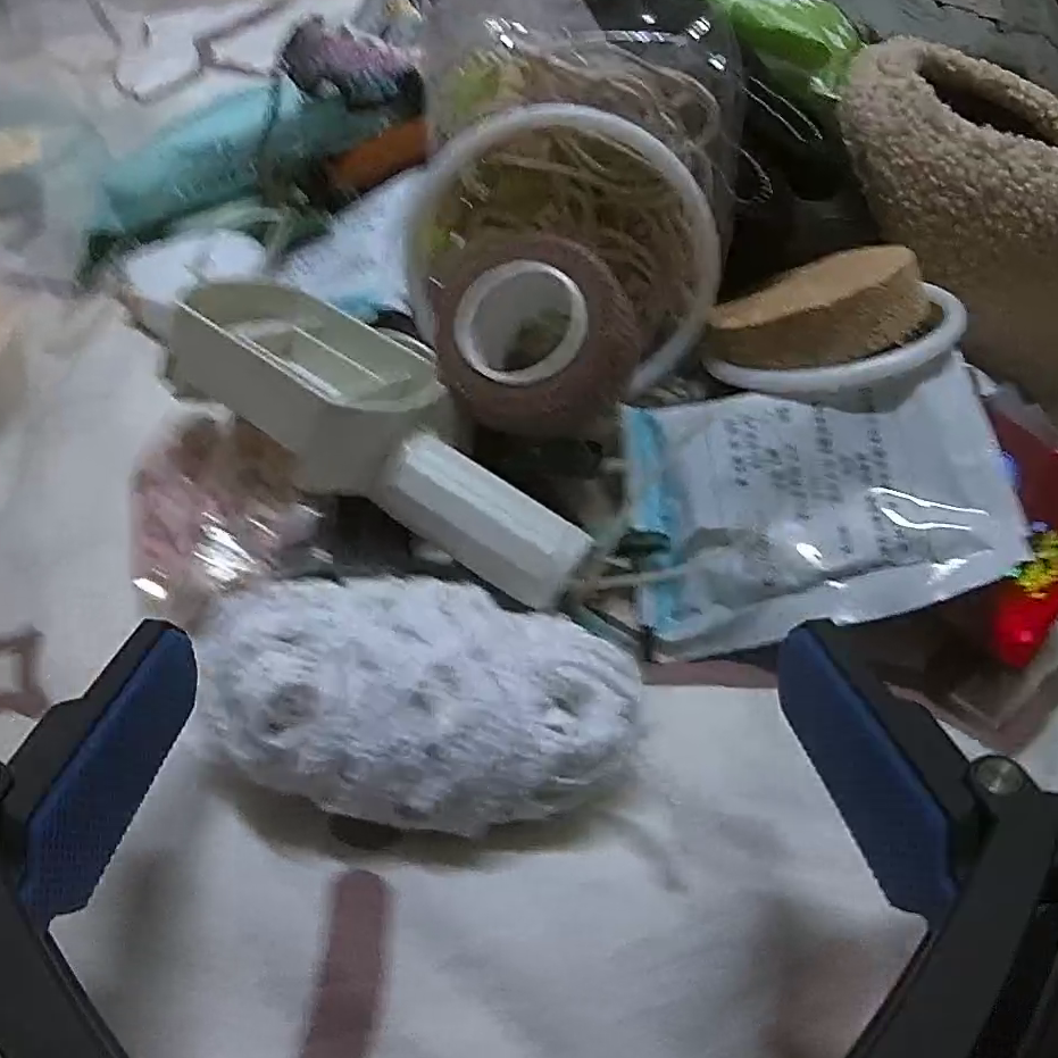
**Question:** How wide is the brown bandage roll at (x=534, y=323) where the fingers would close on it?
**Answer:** around 0.046 m

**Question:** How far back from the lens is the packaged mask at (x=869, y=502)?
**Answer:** around 0.146 m

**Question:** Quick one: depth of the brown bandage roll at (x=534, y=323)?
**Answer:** around 0.155 m

